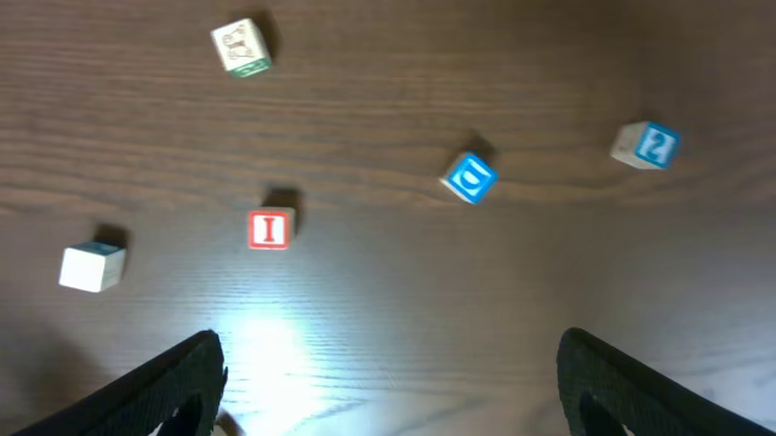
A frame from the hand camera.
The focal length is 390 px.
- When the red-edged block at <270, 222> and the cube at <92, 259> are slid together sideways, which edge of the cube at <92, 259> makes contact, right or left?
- Right.
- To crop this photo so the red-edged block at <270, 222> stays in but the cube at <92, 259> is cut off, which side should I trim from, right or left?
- Left.
